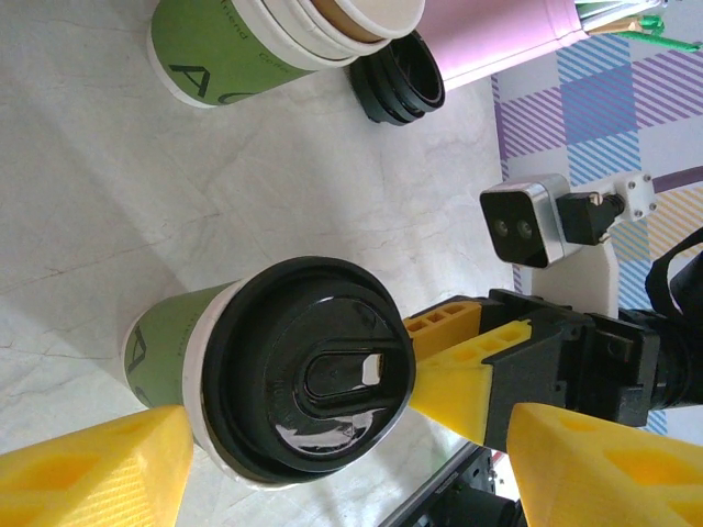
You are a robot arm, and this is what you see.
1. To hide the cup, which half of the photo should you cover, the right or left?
left
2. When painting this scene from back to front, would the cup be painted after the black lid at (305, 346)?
no
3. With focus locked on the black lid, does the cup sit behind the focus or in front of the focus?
behind the focus
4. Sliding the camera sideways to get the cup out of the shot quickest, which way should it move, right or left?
right
